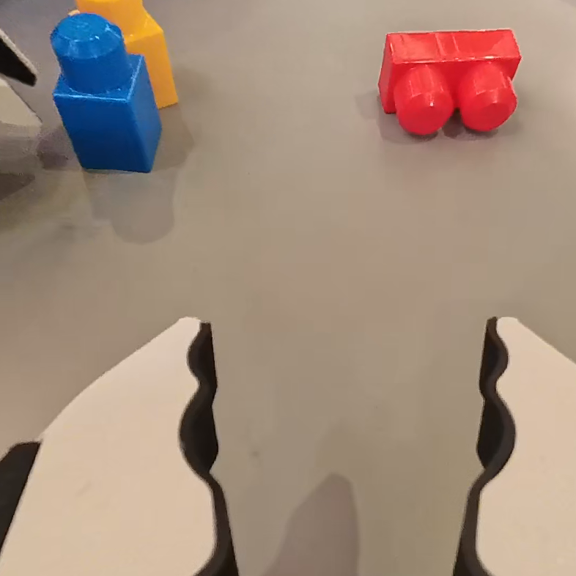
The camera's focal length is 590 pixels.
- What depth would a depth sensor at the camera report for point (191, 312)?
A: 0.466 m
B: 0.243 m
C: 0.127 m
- B: 0.243 m
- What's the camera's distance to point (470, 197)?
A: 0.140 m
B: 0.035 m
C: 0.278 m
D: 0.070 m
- C: 0.278 m
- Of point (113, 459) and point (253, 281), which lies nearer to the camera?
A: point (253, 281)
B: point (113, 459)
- B: point (113, 459)
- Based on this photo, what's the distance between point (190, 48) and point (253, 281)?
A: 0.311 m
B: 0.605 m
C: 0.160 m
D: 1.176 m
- C: 0.160 m
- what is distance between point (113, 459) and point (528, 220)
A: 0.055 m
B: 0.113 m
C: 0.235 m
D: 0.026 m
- C: 0.235 m
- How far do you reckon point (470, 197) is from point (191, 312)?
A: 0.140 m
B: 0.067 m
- A: 0.140 m
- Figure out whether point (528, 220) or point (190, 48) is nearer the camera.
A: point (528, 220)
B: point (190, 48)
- A: point (528, 220)
